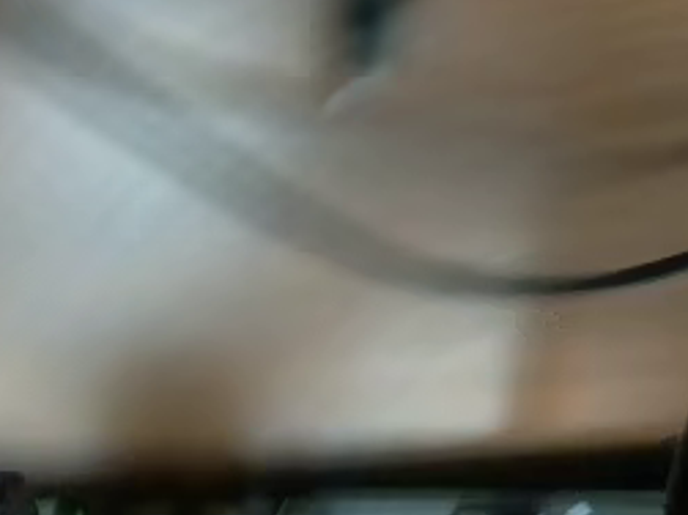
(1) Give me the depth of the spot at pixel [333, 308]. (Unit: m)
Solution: about 0.351 m
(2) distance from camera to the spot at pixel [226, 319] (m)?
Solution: about 0.375 m
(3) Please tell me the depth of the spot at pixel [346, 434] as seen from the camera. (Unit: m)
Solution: about 0.436 m
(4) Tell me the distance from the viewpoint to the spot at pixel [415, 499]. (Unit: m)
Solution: about 0.450 m
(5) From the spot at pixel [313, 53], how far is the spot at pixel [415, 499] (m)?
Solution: about 0.272 m
